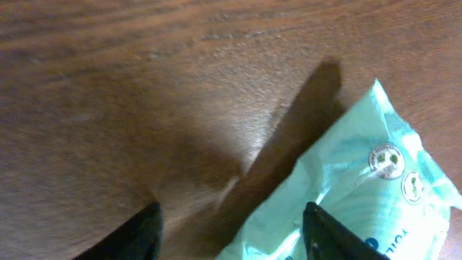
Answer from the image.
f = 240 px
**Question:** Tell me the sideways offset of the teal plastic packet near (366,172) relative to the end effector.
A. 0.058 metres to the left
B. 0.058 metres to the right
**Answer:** B.

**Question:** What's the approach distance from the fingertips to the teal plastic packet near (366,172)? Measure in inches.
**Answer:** 0.4 inches

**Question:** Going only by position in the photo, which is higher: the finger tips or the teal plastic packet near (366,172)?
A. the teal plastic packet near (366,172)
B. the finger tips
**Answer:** A.

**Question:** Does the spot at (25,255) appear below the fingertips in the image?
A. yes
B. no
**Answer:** A.

